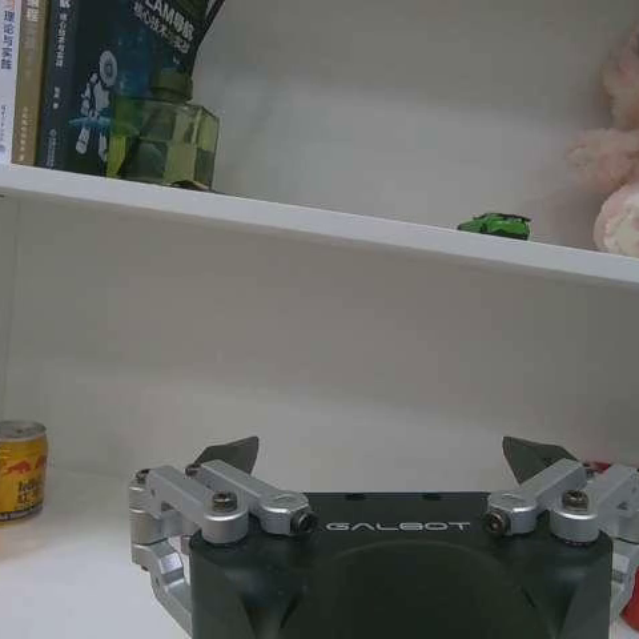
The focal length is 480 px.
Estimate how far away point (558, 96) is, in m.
0.527
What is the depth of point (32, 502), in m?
0.468
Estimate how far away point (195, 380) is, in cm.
56.6
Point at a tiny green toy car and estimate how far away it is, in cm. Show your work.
Position in the image: (494, 224)
Opposite edges: (468, 220), (530, 229)
Span in the image = √((530 − 468)² + (229 − 220)²) = 63 px
True span ≈ 4.9 cm
Distance = focal length × true span / span in the image = 480 × 4.9 / 63 = 37.3 cm
